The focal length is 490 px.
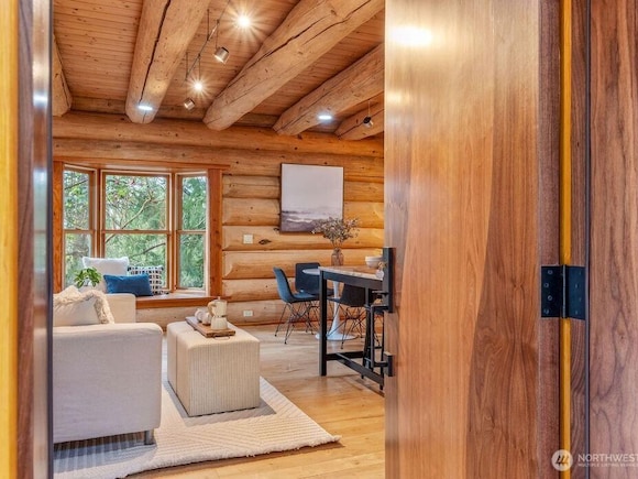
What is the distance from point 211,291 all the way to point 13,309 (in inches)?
228

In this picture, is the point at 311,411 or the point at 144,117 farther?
the point at 144,117

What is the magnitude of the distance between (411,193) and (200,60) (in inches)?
148

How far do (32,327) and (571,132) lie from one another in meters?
1.06

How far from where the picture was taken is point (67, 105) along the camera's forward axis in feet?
17.3

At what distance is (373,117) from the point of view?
20.3 ft

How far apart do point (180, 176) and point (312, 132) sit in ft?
6.20

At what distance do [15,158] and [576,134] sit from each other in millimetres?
1026

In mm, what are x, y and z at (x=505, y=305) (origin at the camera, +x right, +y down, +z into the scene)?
(441, 156, 1166)

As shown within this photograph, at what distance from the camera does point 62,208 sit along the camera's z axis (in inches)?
221

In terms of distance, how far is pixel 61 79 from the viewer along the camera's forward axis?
4.53 metres

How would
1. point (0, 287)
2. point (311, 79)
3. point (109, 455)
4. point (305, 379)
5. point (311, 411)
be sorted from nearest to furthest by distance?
point (0, 287)
point (109, 455)
point (311, 411)
point (305, 379)
point (311, 79)

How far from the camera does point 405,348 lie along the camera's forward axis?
1568 mm

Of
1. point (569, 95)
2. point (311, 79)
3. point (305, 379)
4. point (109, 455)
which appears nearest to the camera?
point (569, 95)

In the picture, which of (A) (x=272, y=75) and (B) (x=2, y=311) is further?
(A) (x=272, y=75)

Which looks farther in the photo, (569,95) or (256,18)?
(256,18)

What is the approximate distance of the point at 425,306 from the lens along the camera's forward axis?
1.46m

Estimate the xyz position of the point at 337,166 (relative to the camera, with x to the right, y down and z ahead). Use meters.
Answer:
(0.26, -1.03, 6.92)

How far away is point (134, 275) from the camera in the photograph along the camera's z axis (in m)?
5.95

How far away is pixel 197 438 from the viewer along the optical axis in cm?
286

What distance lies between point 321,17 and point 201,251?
3.94 meters

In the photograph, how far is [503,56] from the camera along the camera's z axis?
1.18 m

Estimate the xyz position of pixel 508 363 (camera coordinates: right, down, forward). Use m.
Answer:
(0.44, 0.29, 1.15)
